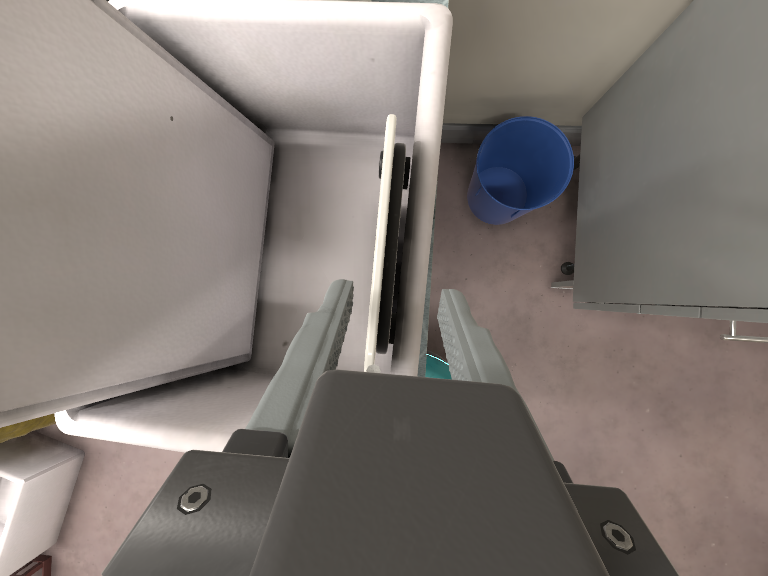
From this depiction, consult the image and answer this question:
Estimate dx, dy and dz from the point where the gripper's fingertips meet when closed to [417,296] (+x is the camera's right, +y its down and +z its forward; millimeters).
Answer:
(18, 0, 66)

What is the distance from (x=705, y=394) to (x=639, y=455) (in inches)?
11.06

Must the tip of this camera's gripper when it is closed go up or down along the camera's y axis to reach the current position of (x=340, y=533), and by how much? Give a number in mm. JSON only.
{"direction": "down", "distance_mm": 16}

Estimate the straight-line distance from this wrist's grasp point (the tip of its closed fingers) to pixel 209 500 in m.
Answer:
0.12

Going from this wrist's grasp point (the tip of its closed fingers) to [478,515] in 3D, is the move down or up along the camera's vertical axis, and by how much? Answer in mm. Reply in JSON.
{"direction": "down", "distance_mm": 16}

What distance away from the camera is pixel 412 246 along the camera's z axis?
0.24 m

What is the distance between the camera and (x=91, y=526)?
3.880 ft

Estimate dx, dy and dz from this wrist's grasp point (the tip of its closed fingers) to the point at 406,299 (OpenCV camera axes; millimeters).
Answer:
(10, 3, 66)

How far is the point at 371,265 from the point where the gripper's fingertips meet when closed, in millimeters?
250

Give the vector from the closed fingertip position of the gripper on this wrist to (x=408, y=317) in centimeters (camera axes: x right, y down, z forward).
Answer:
(1.1, 1.6, 6.6)

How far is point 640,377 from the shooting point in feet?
3.41

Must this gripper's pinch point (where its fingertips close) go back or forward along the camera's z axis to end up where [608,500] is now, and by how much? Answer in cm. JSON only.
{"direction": "back", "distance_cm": 11.2}

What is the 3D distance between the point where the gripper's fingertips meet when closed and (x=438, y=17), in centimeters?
21.9

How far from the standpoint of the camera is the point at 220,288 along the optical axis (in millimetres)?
350

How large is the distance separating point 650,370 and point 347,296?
127.0 cm

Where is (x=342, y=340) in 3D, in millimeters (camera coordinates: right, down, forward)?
(-17, 22, 133)

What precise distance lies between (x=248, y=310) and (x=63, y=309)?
0.621 ft

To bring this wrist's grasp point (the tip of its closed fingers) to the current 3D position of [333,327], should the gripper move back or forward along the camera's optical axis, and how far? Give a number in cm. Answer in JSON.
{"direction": "back", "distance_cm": 4.7}

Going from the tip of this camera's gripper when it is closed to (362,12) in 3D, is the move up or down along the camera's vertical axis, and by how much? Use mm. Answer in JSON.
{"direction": "up", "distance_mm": 213}

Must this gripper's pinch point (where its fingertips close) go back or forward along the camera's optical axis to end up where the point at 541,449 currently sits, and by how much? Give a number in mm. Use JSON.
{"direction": "back", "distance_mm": 129}
